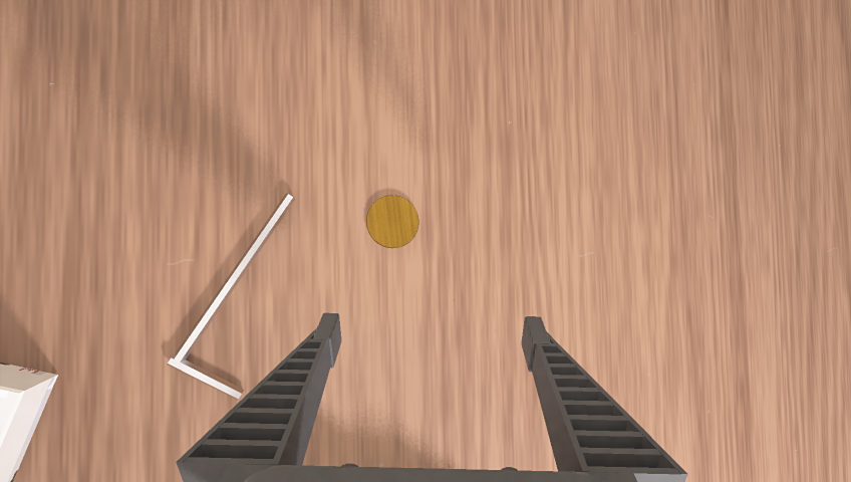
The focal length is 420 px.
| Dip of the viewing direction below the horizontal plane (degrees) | 73 deg |
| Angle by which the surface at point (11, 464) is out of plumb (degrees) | 0 deg |
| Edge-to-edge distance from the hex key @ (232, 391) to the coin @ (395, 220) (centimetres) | 3 cm |
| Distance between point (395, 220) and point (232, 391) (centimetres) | 10 cm |
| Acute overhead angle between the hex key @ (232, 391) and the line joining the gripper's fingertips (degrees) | 59 deg |
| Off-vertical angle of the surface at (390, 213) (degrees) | 90 deg |
